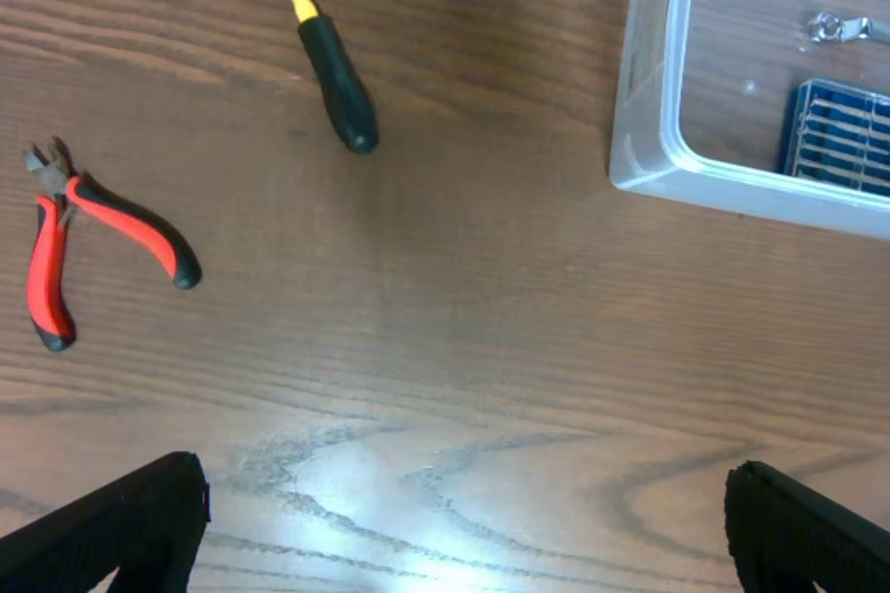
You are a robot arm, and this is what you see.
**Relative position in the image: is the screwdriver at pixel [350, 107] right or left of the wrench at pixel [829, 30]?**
left

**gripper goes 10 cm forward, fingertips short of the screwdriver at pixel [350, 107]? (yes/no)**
Yes.

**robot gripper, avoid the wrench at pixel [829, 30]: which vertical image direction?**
down

